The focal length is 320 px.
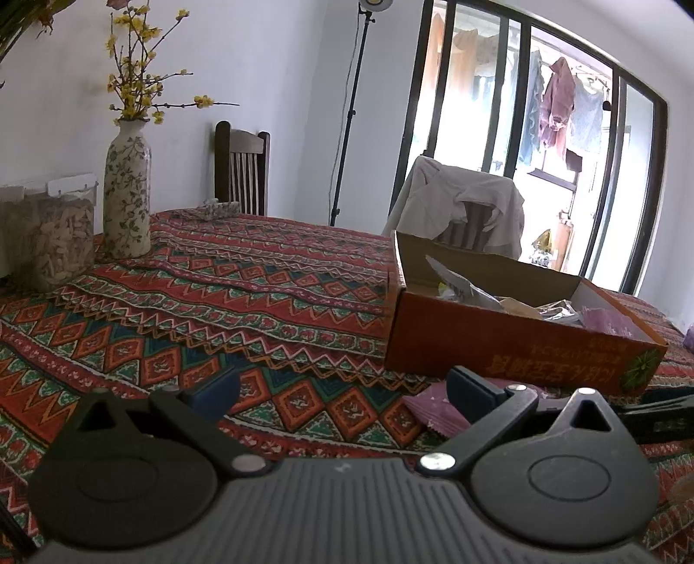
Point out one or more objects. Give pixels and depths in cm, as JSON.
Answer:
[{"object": "purple packet", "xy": [433, 411], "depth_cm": 20.1}]

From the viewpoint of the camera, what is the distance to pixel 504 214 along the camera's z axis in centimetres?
114.9

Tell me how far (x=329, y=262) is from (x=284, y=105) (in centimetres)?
115.9

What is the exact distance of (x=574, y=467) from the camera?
0.048 metres

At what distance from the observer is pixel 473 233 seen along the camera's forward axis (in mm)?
1221

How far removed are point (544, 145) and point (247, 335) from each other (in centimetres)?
374.1

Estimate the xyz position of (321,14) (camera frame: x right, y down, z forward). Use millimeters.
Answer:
(-133, -1596, 1376)

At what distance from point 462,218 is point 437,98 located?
1.096 meters

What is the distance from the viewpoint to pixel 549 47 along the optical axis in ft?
6.194

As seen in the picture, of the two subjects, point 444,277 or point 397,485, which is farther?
point 444,277

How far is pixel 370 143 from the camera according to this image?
1.820m

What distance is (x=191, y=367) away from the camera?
0.215 m

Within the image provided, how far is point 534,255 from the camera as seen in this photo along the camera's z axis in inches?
139.56

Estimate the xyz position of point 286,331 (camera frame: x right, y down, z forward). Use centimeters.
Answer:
(-5.2, 3.8, 28.7)

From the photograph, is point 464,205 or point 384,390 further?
point 464,205

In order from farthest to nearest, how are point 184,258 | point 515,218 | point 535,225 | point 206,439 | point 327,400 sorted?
point 535,225
point 515,218
point 184,258
point 327,400
point 206,439

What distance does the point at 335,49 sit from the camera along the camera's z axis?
1587 mm

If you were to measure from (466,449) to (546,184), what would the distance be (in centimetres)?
421.2
